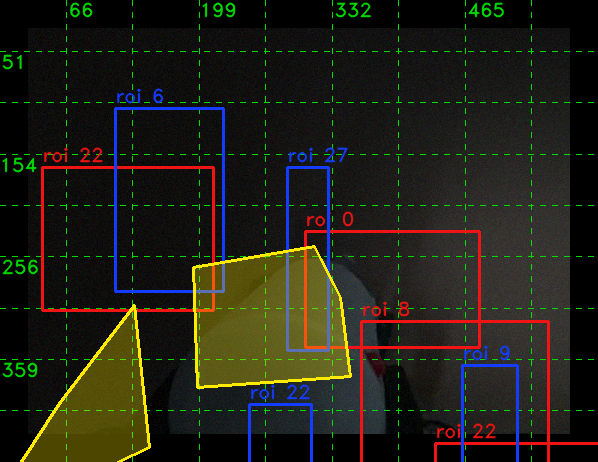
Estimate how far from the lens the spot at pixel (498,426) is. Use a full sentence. Relative to the camera, the spot at pixel (498,426) sits at a depth of 28.9 centimeters.
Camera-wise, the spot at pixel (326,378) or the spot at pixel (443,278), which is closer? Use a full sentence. Comparing the spot at pixel (326,378) and the spot at pixel (443,278), the smaller distance from the camera belongs to the spot at pixel (326,378).
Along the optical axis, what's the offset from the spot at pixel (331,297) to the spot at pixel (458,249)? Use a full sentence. The camera's distance to the spot at pixel (458,249) is greater than its distance to the spot at pixel (331,297) by 13.4 centimeters.
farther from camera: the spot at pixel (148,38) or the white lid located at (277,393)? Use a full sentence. Comparing how far the spot at pixel (148,38) and the white lid located at (277,393) are from the camera, the farther is the spot at pixel (148,38).
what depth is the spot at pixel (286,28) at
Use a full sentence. The camera is separated from the spot at pixel (286,28) by 28.8 centimeters.
